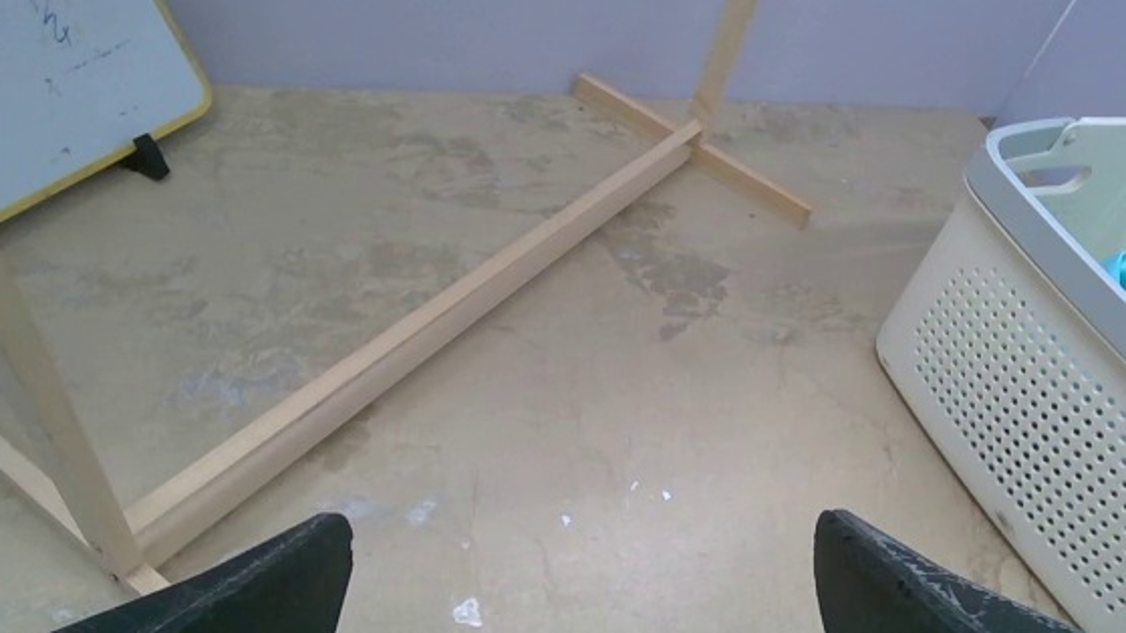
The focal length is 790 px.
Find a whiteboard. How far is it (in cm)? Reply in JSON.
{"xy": [83, 67], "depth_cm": 54.1}
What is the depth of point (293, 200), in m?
0.607
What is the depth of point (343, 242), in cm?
59.0
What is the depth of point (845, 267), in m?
0.722
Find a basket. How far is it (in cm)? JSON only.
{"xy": [1104, 450], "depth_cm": 46.7}
